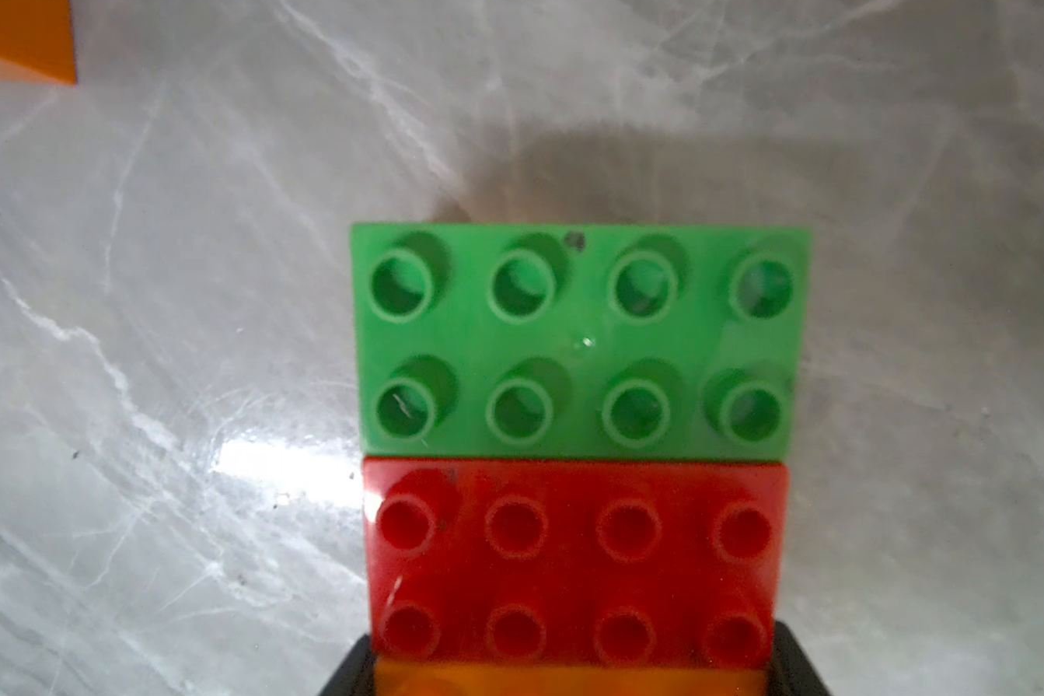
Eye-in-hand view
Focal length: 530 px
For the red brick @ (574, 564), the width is 0.03 m.
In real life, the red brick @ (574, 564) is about 0.06 m long.
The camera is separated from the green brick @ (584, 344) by 0.07 m.
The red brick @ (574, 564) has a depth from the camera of 0.08 m.
